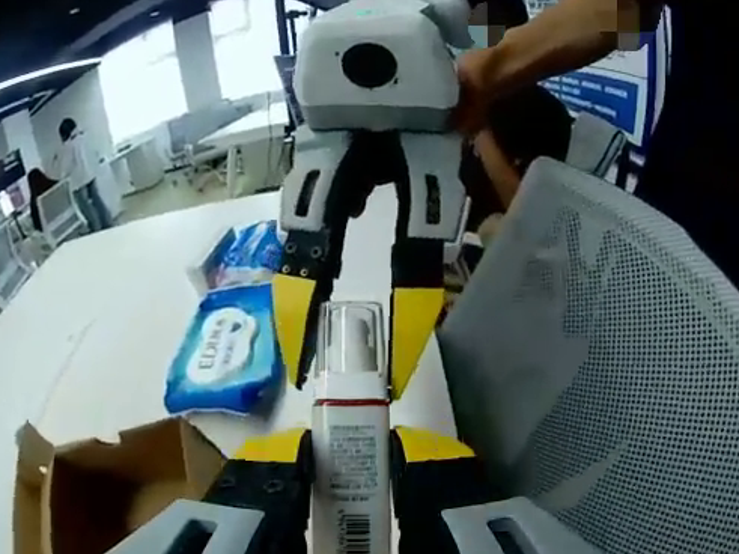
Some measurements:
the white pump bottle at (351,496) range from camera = 0.085m
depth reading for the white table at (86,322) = 0.399m
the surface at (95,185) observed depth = 2.544m
